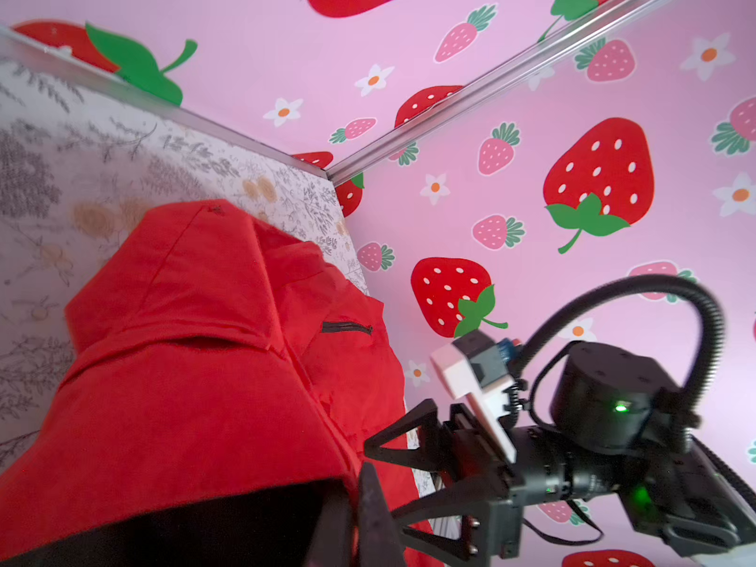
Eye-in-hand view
Q1. how far ahead along the gripper direction is the black pocket zip
In cm, please.
A1. 32.1 centimetres.

Q2. Estimate the left/right move needed to align the gripper with the black pocket zip. In cm, please.
A2. Left by 0.9 centimetres.

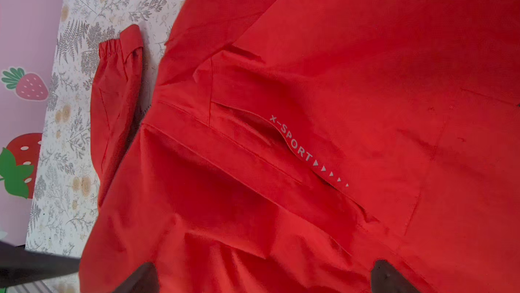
Q3. how far ahead along the gripper direction is the red jacket
In cm, please.
A3. 13.0 centimetres.

Q4. Estimate the left/right move needed to align the gripper with the red jacket. In cm, please.
A4. Right by 6.5 centimetres.

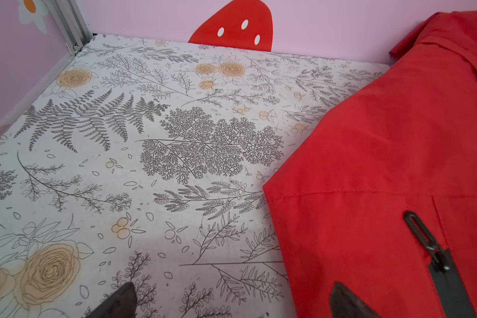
Q5. how far ahead along the gripper direction is the red jacket
In cm, please.
A5. 11.6 centimetres.

Q6. Estimate the left/right move needed to align the gripper with the red jacket. In cm, please.
A6. Right by 17.2 centimetres.

